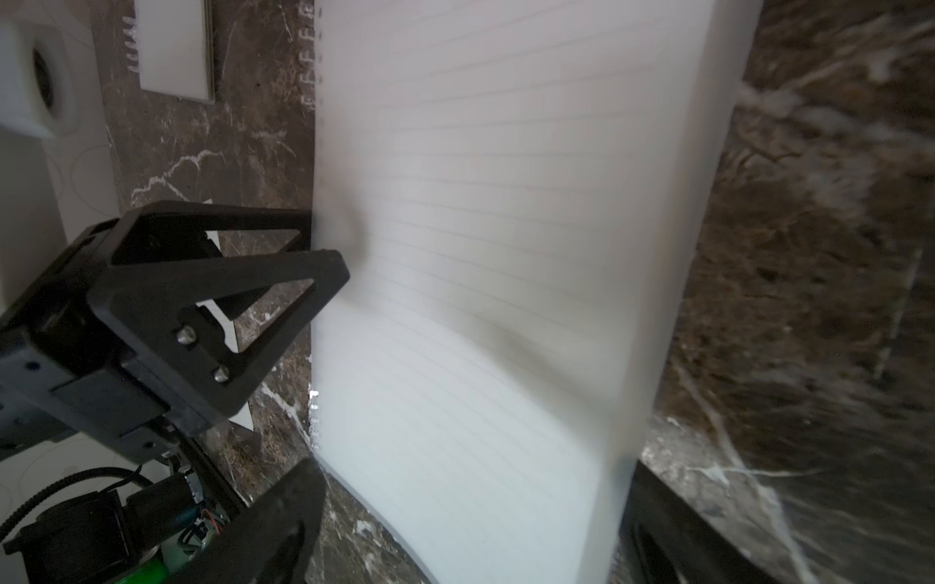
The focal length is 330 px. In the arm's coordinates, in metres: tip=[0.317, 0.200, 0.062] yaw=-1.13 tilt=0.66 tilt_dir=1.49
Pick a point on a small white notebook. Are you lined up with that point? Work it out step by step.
Small white notebook: pixel (521, 128)
Where the gripper would land if lowered straight down: (532, 407)
Offset right in the image: about -0.003 m
Offset up in the image: about 0.099 m
Image right, in the arm's axes = (cos(yaw), sin(yaw)) = (cos(-1.13), sin(-1.13)) = (0.427, -0.904)
Image up, in the arm's axes = (-sin(yaw), cos(yaw)) = (0.904, 0.427)
Move = offset right * image right + offset up * image up = -0.003 * (0.427, -0.904) + 0.099 * (0.904, 0.427) = (0.088, 0.045) m
New position = tip + move = (0.317, 0.200) + (0.088, 0.045) = (0.405, 0.245) m
Distance to move = sqrt(0.088^2 + 0.045^2) = 0.099 m
Lined up (within 0.02 m)? 0.099 >= 0.02, so no
